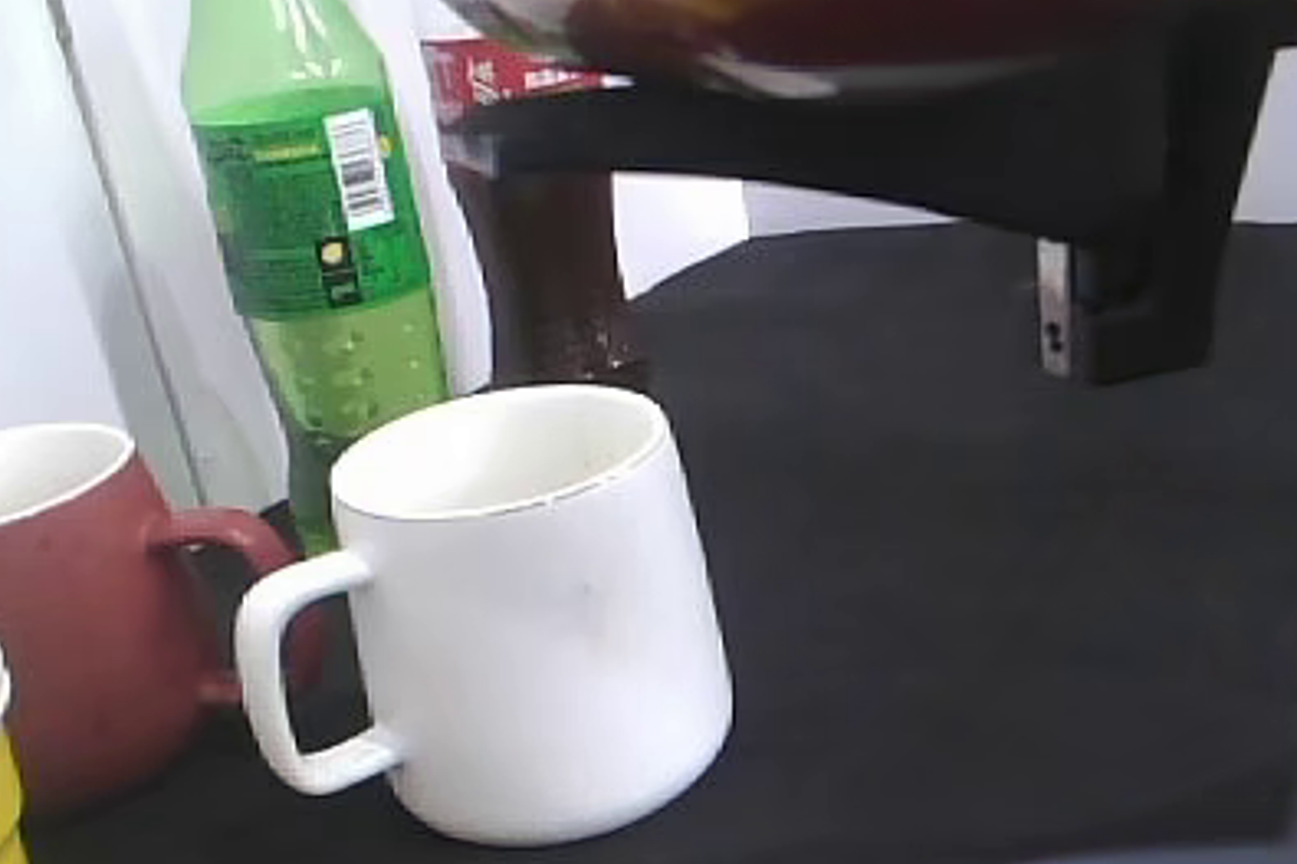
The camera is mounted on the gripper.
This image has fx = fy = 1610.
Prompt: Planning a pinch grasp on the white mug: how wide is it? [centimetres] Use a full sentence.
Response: In reality, the white mug is 11.1 centimetres wide.

